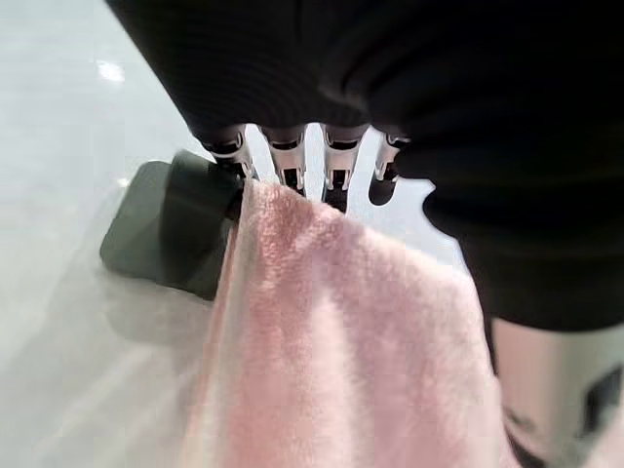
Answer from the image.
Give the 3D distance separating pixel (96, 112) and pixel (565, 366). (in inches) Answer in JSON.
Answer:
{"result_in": 11}
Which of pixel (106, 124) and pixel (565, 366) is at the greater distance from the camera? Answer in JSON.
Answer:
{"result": "pixel (106, 124)"}
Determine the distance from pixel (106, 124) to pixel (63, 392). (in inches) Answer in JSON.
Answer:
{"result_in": 7}
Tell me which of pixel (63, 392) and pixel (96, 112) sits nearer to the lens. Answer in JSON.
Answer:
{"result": "pixel (63, 392)"}
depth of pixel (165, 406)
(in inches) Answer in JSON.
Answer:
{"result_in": 7}
